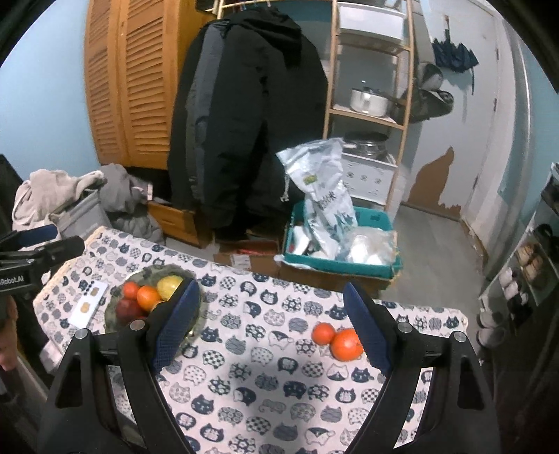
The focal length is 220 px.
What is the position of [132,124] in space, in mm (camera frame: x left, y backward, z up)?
(624, -755, 462)

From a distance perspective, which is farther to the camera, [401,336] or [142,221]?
[142,221]

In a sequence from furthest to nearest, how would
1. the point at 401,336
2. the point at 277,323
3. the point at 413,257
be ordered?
1. the point at 413,257
2. the point at 277,323
3. the point at 401,336

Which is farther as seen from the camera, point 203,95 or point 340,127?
point 340,127

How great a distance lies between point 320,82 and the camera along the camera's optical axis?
728 mm

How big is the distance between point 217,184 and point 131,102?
617mm

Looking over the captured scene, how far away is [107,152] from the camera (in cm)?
92.0

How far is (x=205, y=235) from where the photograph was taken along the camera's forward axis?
1.060 metres

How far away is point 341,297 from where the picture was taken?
17.20 inches

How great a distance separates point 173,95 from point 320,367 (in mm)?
907

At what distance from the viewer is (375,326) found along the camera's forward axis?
0.074 m

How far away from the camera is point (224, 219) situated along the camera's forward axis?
724mm

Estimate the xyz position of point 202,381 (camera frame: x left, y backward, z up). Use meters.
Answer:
(0.116, -0.287, -0.267)

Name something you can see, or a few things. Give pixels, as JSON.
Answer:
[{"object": "white phone-like card", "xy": [89, 304]}]

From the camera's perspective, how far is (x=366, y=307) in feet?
0.282

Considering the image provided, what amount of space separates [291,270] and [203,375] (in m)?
0.395

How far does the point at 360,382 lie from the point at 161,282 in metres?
0.451

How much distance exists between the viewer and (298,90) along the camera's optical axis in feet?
2.018
